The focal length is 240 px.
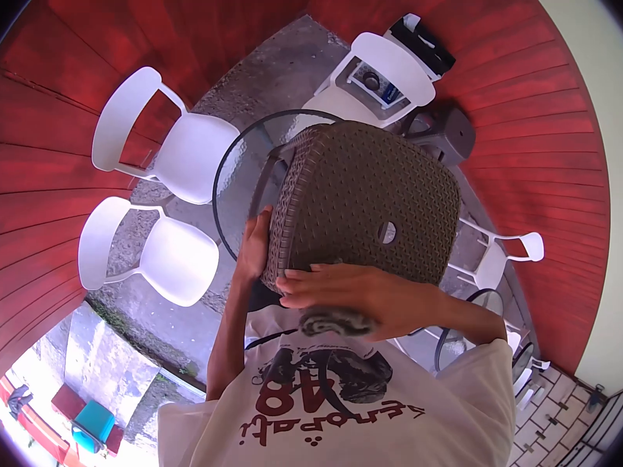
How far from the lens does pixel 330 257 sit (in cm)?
29.7

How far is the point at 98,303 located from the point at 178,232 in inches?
51.24

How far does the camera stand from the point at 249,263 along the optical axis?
14.01 inches

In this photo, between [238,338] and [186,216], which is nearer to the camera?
[238,338]

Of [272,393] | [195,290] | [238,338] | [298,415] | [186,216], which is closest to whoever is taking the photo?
[298,415]

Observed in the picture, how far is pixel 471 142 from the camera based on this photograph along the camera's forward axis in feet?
3.912

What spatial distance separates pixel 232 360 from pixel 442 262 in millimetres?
389

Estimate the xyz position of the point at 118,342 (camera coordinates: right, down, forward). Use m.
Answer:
(-1.542, 0.875, 1.290)

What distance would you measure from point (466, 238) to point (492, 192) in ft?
1.610

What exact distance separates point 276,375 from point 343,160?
324 mm

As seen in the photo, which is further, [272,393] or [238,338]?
[238,338]

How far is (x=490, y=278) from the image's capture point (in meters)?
1.374

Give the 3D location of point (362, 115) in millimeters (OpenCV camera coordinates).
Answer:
(212, -495, 904)

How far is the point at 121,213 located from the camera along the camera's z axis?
0.619 m

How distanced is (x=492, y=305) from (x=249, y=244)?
145.7cm

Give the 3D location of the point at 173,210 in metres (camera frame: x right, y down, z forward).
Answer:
(-0.870, -0.144, 1.319)

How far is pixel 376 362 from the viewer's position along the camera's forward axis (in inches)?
15.36

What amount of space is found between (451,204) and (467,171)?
174.6 centimetres

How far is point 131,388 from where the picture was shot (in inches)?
53.78

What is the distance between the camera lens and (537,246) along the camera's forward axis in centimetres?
112.2

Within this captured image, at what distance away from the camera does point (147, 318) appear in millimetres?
1371

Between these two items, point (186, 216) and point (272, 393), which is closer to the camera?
point (272, 393)

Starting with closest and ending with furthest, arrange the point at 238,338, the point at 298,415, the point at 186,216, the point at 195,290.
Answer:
1. the point at 298,415
2. the point at 238,338
3. the point at 195,290
4. the point at 186,216
